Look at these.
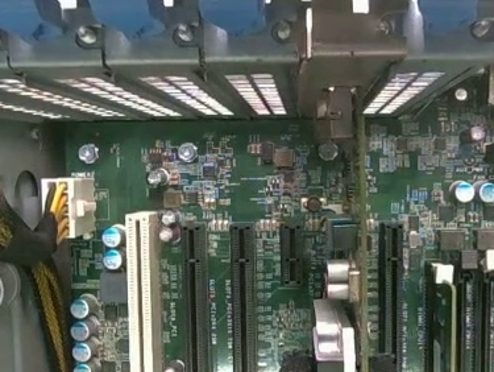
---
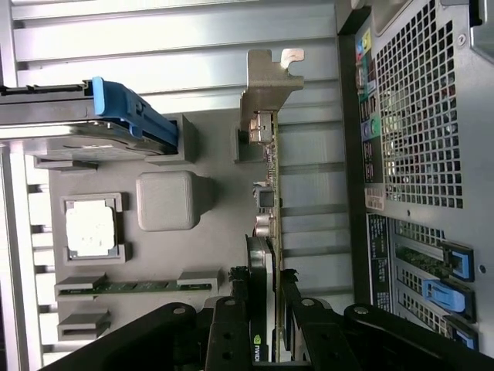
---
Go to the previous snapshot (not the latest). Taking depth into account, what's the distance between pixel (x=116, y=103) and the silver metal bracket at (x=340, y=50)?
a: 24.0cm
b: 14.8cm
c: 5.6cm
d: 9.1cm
d
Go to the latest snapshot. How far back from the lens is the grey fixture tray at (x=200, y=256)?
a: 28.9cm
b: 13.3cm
a
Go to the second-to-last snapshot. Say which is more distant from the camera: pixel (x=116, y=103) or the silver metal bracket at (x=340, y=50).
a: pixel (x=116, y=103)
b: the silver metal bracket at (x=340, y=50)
a
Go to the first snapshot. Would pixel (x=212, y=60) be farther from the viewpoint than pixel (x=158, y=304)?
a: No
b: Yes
a
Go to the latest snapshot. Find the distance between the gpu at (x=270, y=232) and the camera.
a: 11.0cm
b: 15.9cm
b
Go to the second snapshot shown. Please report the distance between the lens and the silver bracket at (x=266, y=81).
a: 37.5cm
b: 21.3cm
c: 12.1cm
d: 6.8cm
c
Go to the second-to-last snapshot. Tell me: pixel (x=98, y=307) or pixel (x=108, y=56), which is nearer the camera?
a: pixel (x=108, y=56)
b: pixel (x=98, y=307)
a
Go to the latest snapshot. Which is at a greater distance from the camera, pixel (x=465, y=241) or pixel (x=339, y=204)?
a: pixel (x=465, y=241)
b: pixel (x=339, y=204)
b
